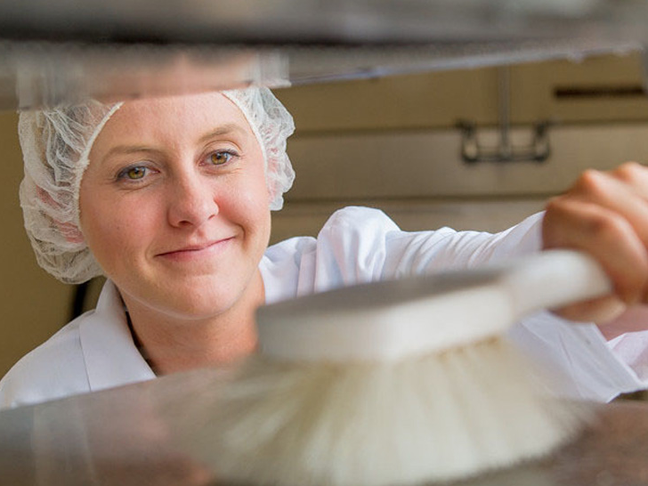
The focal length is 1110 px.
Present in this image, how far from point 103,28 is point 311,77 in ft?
0.40

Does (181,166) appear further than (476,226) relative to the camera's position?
No

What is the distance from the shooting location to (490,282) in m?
0.33

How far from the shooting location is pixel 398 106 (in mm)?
2171

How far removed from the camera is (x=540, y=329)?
0.74 m

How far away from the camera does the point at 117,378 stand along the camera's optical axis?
0.99 m

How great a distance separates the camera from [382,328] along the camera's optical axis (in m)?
0.31

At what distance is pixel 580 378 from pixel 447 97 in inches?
59.6

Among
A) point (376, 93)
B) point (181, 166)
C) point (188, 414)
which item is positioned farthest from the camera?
point (376, 93)

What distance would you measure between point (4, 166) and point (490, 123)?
95 centimetres

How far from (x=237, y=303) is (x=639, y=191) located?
68 cm

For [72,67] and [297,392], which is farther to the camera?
[297,392]

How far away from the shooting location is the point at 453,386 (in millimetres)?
365

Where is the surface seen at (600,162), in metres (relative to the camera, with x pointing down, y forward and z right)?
(-0.15, 2.09, 0.52)

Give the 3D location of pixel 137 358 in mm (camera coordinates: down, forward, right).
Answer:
(105, 1011, -170)

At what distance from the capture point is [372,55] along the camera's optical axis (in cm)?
27

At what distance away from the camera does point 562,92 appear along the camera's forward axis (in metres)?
2.15

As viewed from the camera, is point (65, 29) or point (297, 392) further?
point (297, 392)

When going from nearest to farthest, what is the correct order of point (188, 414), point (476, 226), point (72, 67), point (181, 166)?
point (72, 67), point (188, 414), point (181, 166), point (476, 226)

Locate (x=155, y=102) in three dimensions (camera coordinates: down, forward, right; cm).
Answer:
(-12, 98, -15)

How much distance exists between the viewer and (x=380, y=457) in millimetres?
315

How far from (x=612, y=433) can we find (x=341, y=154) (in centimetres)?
181

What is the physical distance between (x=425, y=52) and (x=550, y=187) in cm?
183
